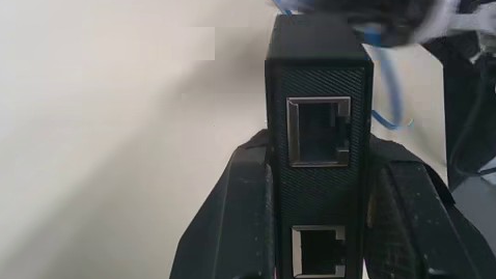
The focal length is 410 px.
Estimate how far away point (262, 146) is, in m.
0.085
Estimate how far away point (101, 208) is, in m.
0.194
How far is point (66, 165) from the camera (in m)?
0.197
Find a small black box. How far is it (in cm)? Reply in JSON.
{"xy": [319, 68], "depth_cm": 7.6}
